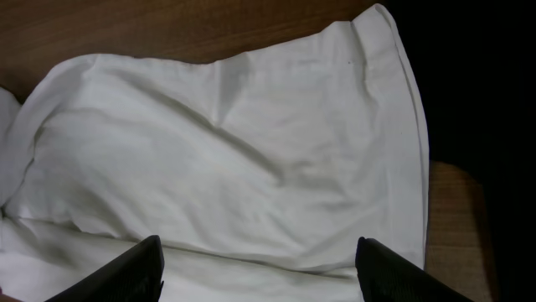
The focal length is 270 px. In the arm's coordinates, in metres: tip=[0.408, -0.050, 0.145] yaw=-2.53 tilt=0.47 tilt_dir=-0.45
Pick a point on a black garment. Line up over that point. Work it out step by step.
Black garment: at (467, 38)
Spot straight below the gripper: (307, 184)
Offset right in the image ≈ 0.120 m
Offset up in the image ≈ 0.117 m
Image right, in the arm's axes = (cos(yaw), sin(yaw)) = (cos(-2.53), sin(-2.53)) = (-0.819, -0.574)
Image up, in the arm's axes = (-sin(yaw), cos(yaw)) = (0.574, -0.819)
Move = offset right * image right + offset up * image up = 0.120 * (-0.819, -0.574) + 0.117 * (0.574, -0.819) = (-0.031, -0.165) m
Target = tip + move = (0.408, -0.050) + (-0.031, -0.165) = (0.377, -0.215) m
Length of the move = sqrt((-0.031)^2 + (-0.165)^2) = 0.168 m
Lined up to begin with (within 0.02 m)? 0.168 >= 0.02, so no
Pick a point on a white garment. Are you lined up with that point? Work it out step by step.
White garment: at (248, 155)
Spot straight below the gripper: (307, 184)
Offset right in the image ≈ -0.056 m
Offset up in the image ≈ 0.026 m
Image right, in the arm's axes = (cos(yaw), sin(yaw)) = (cos(-2.53), sin(-2.53)) = (-0.819, -0.574)
Image up, in the arm's axes = (-sin(yaw), cos(yaw)) = (0.574, -0.819)
Move = offset right * image right + offset up * image up = -0.056 * (-0.819, -0.574) + 0.026 * (0.574, -0.819) = (0.061, 0.011) m
Target = tip + move = (0.408, -0.050) + (0.061, 0.011) = (0.469, -0.039) m
Length of the move = sqrt(0.061^2 + 0.011^2) = 0.062 m
Lined up (within 0.02 m)? 0.062 >= 0.02, so no
